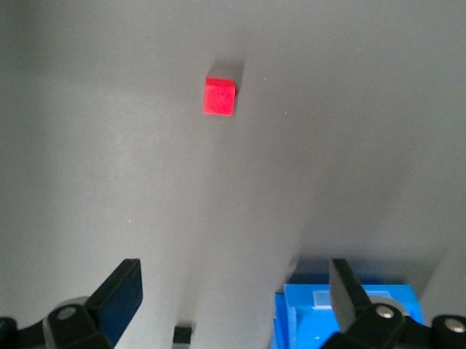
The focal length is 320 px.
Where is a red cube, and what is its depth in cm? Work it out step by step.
Pixel: (219, 90)
Endpoints: (218, 114), (221, 78)
Size in pixels = sqrt((221 - 218)^2 + (114 - 78)^2) = 36 px
Actual size ≈ 4.5 cm
Depth = focal length * actual size / size in pixels = 320 * 4.5 / 36 = 40.0 cm
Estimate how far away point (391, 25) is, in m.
0.406
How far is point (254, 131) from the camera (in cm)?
45.9
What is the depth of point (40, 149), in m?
0.434
